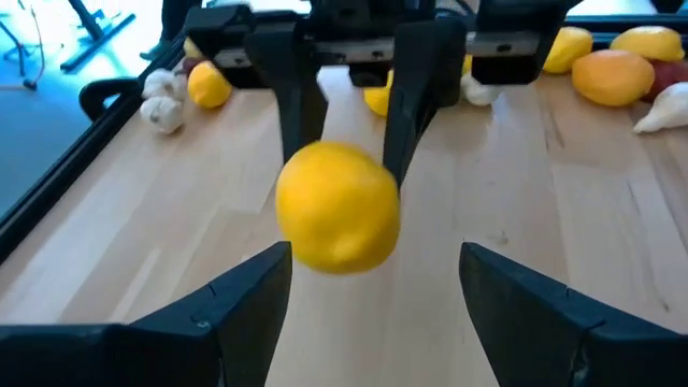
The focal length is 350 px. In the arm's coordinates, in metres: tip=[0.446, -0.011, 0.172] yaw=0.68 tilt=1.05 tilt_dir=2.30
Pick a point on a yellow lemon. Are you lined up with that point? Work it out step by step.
Yellow lemon: at (335, 191)
Going straight down, the gripper lands at: (386, 386)
Gap right in the image: about -0.014 m
Gap up in the image: about 0.021 m
Image right, in the arm's axes = (cos(yaw), sin(yaw)) = (cos(0.68), sin(0.68)) = (0.778, 0.629)
Image up, in the arm's axes = (-sin(yaw), cos(yaw)) = (-0.629, 0.778)
Move = gap right * image right + gap up * image up = -0.014 * (0.778, 0.629) + 0.021 * (-0.629, 0.778) = (-0.024, 0.008) m
New position = tip + move = (0.446, -0.011) + (-0.024, 0.008) = (0.422, -0.003) m
Length of the move = sqrt((-0.024)^2 + 0.008^2) = 0.025 m
Lined up (within 0.02 m)? 0.025 >= 0.02, so no
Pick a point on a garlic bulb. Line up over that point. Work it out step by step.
Garlic bulb: at (668, 116)
Going straight down, the gripper lands at: (386, 386)
Gap right in the image: about 0.308 m
Gap up in the image: about 0.237 m
Image right, in the arm's axes = (cos(yaw), sin(yaw)) = (cos(0.68), sin(0.68)) = (0.778, 0.629)
Image up, in the arm's axes = (-sin(yaw), cos(yaw)) = (-0.629, 0.778)
Move = gap right * image right + gap up * image up = 0.308 * (0.778, 0.629) + 0.237 * (-0.629, 0.778) = (0.091, 0.378) m
New position = tip + move = (0.446, -0.011) + (0.091, 0.378) = (0.537, 0.367) m
Length of the move = sqrt(0.091^2 + 0.378^2) = 0.389 m
Lined up before moving (within 0.02 m)? 0.389 >= 0.02, so no
